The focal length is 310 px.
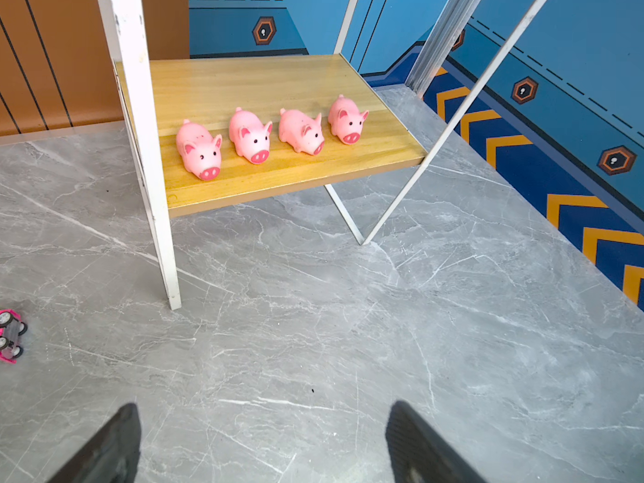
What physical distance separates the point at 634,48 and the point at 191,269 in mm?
750

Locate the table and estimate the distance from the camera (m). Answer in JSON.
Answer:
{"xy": [313, 355], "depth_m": 0.367}

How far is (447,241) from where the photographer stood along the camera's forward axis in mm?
549

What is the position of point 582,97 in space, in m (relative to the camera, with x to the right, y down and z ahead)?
(0.451, -0.239, 0.644)

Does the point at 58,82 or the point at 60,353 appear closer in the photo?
the point at 60,353

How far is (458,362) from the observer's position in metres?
0.43

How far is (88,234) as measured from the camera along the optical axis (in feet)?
1.13

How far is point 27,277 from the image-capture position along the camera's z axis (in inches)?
11.60

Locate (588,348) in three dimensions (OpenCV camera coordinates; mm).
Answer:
(371, 143, 519)

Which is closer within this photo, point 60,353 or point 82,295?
point 60,353

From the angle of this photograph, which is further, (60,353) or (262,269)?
(262,269)

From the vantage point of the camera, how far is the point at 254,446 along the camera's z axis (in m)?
0.30

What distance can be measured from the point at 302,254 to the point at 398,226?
181 millimetres

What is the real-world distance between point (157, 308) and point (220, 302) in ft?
0.24

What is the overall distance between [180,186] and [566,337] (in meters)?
0.56

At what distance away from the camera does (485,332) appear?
0.47 metres

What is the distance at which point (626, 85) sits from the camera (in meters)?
0.60

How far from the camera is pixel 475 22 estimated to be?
0.74 metres
